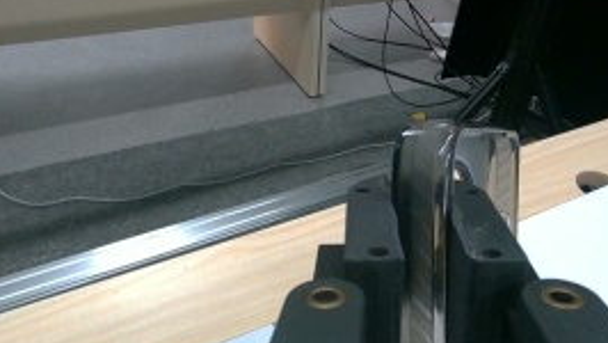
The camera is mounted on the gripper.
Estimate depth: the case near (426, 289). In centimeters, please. roughly 9.5 centimeters
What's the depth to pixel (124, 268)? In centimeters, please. roughly 125.3 centimeters
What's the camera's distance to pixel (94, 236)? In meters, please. roughly 1.352 meters
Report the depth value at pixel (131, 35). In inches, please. roughly 88.8 inches
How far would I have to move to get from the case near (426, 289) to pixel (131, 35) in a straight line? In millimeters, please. roughly 2364 millimeters
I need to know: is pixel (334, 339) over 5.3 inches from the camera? no
